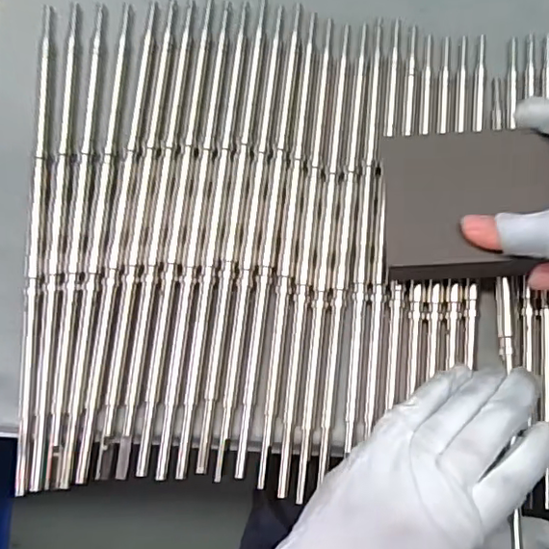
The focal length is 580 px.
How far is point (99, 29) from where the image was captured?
0.377 metres

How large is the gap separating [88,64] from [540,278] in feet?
0.899

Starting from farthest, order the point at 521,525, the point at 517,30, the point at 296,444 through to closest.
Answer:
the point at 517,30 → the point at 296,444 → the point at 521,525

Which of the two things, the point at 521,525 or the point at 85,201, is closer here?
the point at 521,525

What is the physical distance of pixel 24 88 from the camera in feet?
1.227

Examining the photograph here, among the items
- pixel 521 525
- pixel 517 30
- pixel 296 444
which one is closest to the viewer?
pixel 521 525

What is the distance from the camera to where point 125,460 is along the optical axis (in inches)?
12.49

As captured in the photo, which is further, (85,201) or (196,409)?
(85,201)

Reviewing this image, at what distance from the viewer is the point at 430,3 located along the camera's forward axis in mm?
349

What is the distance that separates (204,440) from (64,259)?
122 millimetres

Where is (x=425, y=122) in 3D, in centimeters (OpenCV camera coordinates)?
(8.6, -8.4, 33.2)

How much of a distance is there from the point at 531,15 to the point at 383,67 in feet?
0.301

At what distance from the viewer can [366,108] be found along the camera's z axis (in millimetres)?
339

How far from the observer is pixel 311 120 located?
34.4cm

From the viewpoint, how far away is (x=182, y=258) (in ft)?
1.104

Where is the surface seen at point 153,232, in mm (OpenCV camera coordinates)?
(-60, -19, 342)

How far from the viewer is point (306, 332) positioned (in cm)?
31.7

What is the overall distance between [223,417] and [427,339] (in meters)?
0.116

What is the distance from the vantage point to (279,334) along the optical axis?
0.319 metres

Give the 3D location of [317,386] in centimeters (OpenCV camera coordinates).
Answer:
(2.4, 6.1, 30.9)

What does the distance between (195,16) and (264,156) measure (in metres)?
0.091

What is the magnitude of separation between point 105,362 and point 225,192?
11.1 cm
